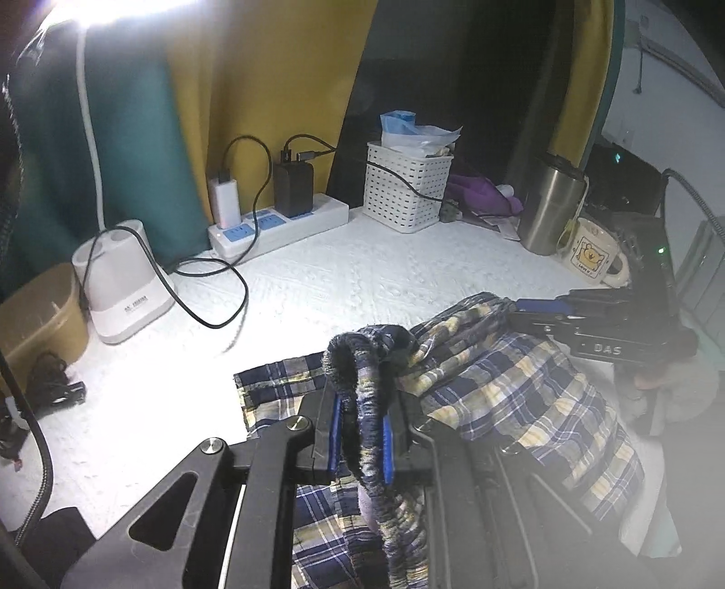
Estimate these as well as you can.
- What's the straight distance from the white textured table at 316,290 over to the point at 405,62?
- They're about 411 millimeters apart.
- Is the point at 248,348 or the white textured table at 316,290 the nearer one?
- Should be the point at 248,348.
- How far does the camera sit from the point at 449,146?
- Close to 340 millimeters.
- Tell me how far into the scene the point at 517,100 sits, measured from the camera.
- That's 517 millimeters.
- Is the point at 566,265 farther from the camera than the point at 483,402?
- yes
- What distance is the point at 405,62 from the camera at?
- Roughly 337 millimeters from the viewpoint.
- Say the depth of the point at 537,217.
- 366 millimeters or so.
